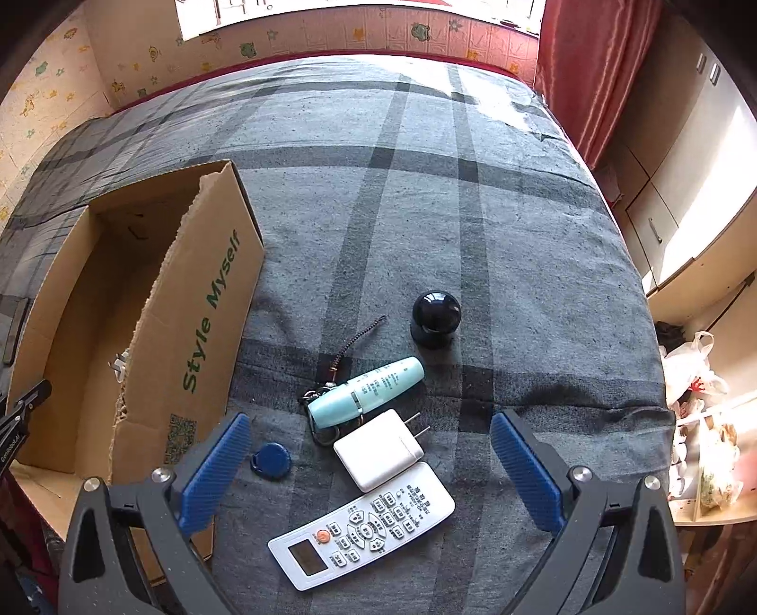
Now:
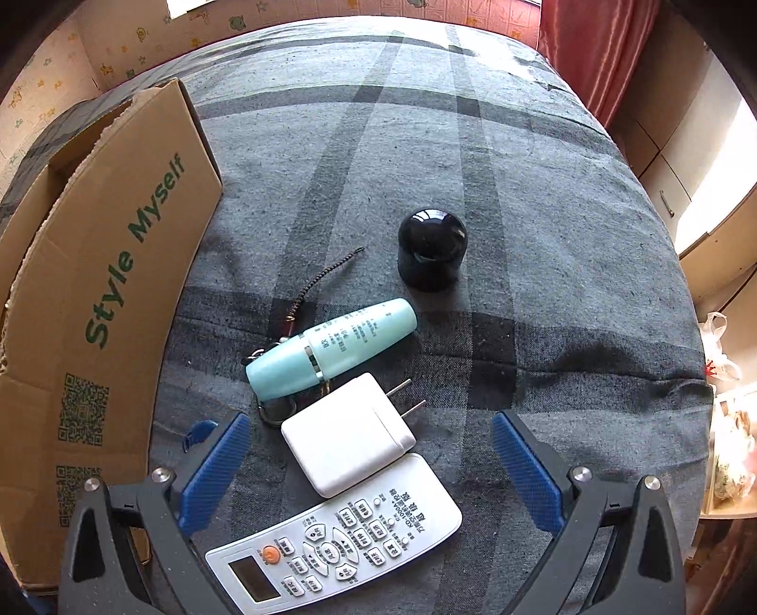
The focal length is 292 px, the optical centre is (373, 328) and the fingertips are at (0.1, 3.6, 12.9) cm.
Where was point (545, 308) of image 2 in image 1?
[517, 359]
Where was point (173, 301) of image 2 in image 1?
[235, 350]
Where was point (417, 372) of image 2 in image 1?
[424, 407]
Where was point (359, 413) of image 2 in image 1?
[386, 435]
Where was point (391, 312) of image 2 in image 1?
[407, 367]
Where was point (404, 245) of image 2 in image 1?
[416, 320]
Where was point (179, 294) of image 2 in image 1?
[238, 344]
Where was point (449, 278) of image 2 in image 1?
[447, 340]
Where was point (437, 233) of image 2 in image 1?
[440, 311]
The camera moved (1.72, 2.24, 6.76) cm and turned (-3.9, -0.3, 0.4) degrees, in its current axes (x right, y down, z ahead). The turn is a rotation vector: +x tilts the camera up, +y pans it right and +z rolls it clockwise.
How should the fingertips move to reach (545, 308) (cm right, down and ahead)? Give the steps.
In image 1: (517, 359)
Lens distortion: too large to triangulate
Estimated depth ≈ 15.8 cm
Right of the camera ≈ 10.6 cm
Down from the camera ≈ -1.2 cm
Offset = (right, down, depth) - fingertips = (10.6, -1.2, 15.8) - (0.1, 3.6, 12.9) = (10.5, -4.8, 2.9) cm
Would the fingertips close on that exact spot? no
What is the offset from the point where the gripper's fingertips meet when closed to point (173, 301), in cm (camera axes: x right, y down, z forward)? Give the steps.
In image 1: (235, 350)
Lens distortion: too large to triangulate
Estimated depth ≈ 15.8 cm
Right of the camera ≈ -13.1 cm
Down from the camera ≈ -1.7 cm
Offset = (right, down, depth) - fingertips = (-13.1, -1.7, 15.8) - (0.1, 3.6, 12.9) = (-13.2, -5.3, 2.9) cm
Would the fingertips close on that exact spot? no
